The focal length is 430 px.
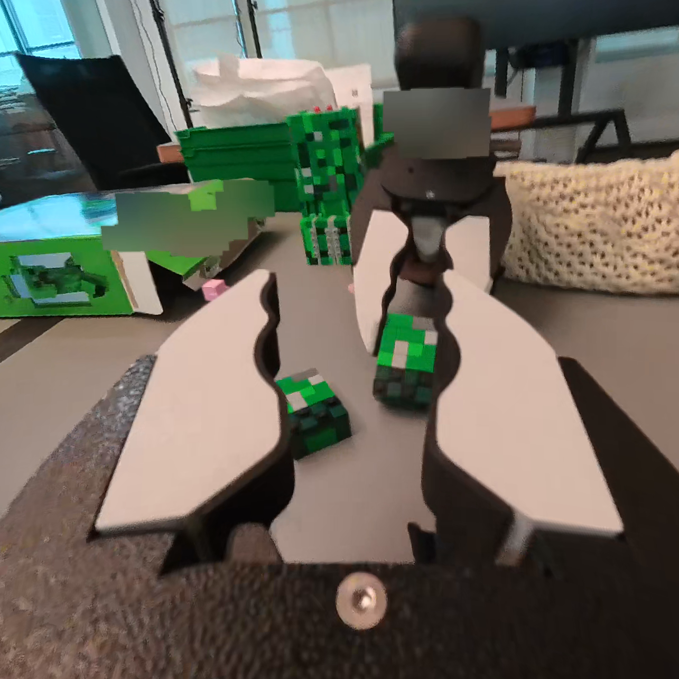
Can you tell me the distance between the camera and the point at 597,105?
3.425m

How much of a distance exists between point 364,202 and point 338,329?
0.332 ft

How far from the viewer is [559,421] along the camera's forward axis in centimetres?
7.7

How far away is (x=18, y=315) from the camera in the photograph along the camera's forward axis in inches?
16.60

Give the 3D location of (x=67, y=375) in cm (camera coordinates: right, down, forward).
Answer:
(-19.6, 2.4, 32.4)

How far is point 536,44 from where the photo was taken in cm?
226.9

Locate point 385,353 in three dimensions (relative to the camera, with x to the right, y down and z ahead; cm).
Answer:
(2.7, 0.6, 23.7)

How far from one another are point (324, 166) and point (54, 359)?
0.282 m

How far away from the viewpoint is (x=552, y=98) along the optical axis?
3.181 meters

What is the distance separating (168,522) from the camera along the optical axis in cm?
6.5

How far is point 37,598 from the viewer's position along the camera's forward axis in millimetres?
58

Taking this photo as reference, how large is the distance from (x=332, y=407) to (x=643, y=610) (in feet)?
0.588

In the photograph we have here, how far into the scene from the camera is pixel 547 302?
327 mm

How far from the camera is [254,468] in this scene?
7.1 centimetres

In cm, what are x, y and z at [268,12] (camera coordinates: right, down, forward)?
(-61.2, -290.2, 354.3)
